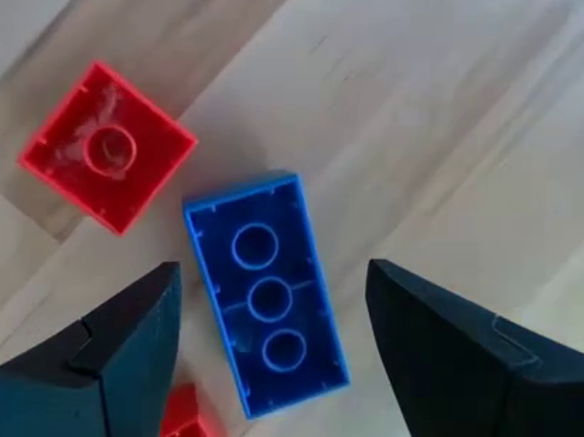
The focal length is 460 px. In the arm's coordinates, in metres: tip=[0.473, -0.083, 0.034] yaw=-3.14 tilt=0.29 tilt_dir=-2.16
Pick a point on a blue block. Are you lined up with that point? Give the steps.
Blue block: at (266, 292)
Where the gripper would land: (262, 258)
Gap right in the picture ≈ 0.002 m
Gap up in the picture ≈ -0.011 m
Picture right, in the arm's axes = (cos(yaw), sin(yaw)) = (cos(-3.14), sin(-3.14)) = (-1.000, -0.002)
Picture up, in the arm's axes = (-sin(yaw), cos(yaw)) = (0.002, -1.000)
Move = gap right × picture right + gap up × picture up = 0.002 × (-1.000, -0.002) + (-0.011) × (0.002, -1.000) = (-0.002, 0.011) m
Target = tip + move = (0.473, -0.083) + (-0.002, 0.011) = (0.471, -0.072) m
Length of the move = √((-0.002)² + 0.011²) = 0.011 m
Lined up (within 0.02 m)? 0.011 < 0.02, so yes
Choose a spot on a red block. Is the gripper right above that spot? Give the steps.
Red block: at (106, 146)
Where the gripper would land: (262, 258)
Gap right in the picture ≈ -0.041 m
Gap up in the picture ≈ 0.031 m
Picture right, in the arm's axes = (cos(yaw), sin(yaw)) = (cos(-3.14), sin(-3.14)) = (-1.000, -0.002)
Picture up, in the arm's axes = (-sin(yaw), cos(yaw)) = (0.002, -1.000)
Move = gap right × picture right + gap up × picture up = -0.041 × (-1.000, -0.002) + 0.031 × (0.002, -1.000) = (0.041, -0.031) m
Target = tip + move = (0.473, -0.083) + (0.041, -0.031) = (0.514, -0.114) m
Length of the move = √(0.041² + (-0.031)²) = 0.051 m
Lined up (within 0.02 m)? 0.051 ≥ 0.02, so no
